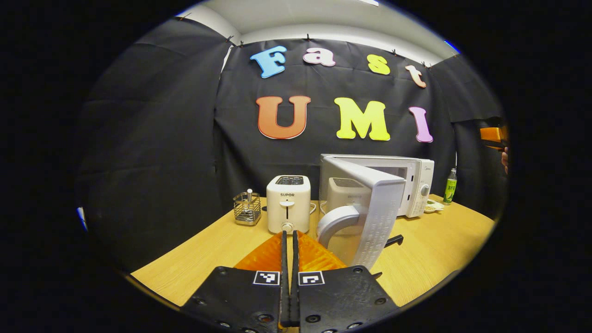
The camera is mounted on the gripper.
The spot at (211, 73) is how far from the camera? The spot at (211, 73) lies at roughly 59.6 cm from the camera.
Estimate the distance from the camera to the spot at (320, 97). The spot at (320, 97) appears at a camera distance of 73.9 cm.
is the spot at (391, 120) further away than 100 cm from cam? No
